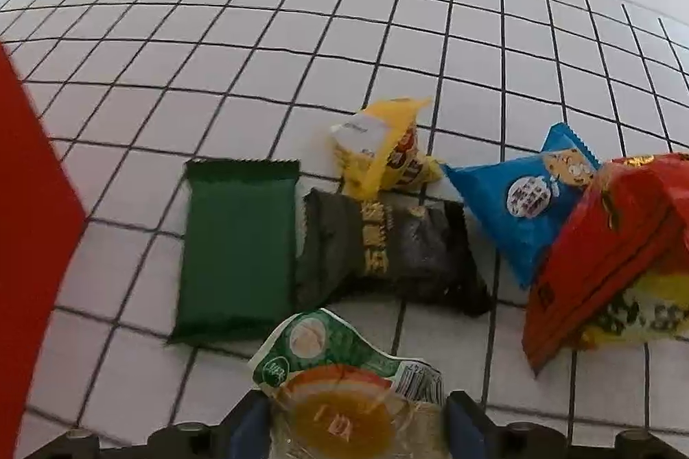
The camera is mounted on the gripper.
**Tap the blue packet @ (520, 200) on its side nearest the black packet @ (414, 253). Does it scoot right or left as the camera sees it? Format: JSON**
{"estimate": "right"}

**Would a block dropped immediately to the image-left of the green packet @ (242, 232) crowd the space between the green packet @ (242, 232) and the black packet @ (414, 253)? Format: JSON**
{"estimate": "no"}

**If the yellow packet @ (375, 148) tows the blue packet @ (520, 200) behind it, which way is the pair heading in the image, right or left? Format: JSON**
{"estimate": "left"}

**If the yellow packet @ (375, 148) and the green packet @ (242, 232) were accidentally swapped, on which side of the green packet @ (242, 232) would the yellow packet @ (375, 148) then be, right or left? Format: JSON**
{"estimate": "left"}

